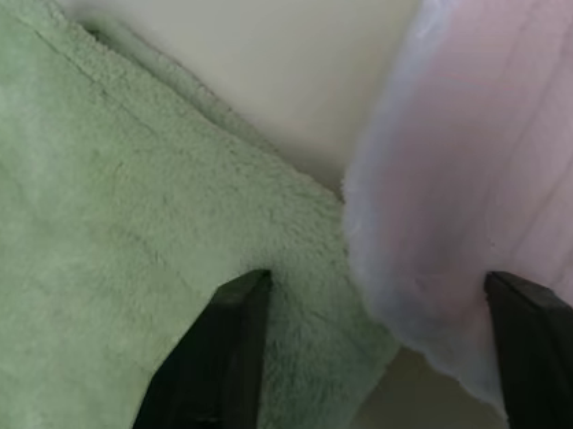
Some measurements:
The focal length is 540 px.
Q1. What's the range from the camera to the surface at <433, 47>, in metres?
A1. 0.15 metres

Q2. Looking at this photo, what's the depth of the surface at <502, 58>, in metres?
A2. 0.15 metres

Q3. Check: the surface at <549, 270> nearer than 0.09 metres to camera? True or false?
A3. false

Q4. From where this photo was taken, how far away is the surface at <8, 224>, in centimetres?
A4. 17 centimetres

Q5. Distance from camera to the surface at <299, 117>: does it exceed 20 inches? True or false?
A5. false

